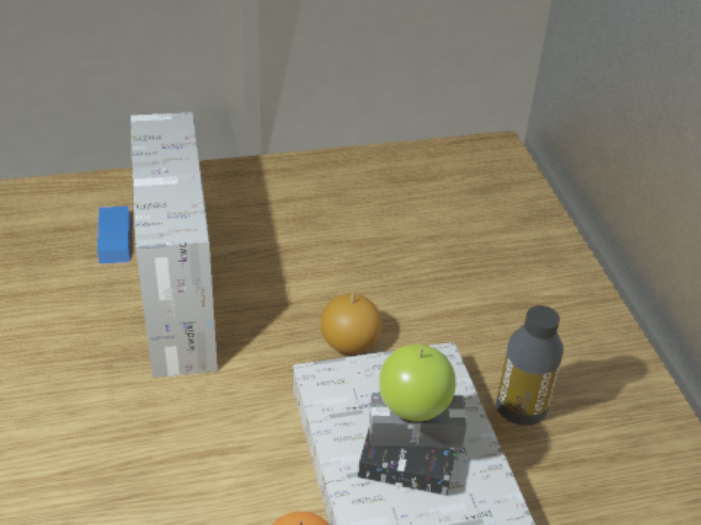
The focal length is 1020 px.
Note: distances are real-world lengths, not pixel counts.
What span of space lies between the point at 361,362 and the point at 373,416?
128 millimetres

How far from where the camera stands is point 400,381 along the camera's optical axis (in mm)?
814

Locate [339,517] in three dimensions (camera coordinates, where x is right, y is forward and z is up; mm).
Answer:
(-9, 836, -211)

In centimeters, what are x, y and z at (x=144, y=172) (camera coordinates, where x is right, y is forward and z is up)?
(-19.3, 96.9, 8.4)

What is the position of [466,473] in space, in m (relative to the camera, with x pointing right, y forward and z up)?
(0.101, 0.876, -0.183)

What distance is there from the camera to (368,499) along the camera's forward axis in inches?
33.48

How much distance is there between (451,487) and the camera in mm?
864

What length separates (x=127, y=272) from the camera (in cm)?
110.8

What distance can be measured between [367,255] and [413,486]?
35.5cm

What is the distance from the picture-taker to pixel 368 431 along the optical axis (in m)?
0.88

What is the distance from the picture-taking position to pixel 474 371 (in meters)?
1.02

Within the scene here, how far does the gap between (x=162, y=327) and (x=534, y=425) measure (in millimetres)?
364

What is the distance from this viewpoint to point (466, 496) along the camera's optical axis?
85.7cm

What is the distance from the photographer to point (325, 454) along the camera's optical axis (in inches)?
34.87

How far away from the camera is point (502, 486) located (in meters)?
0.87
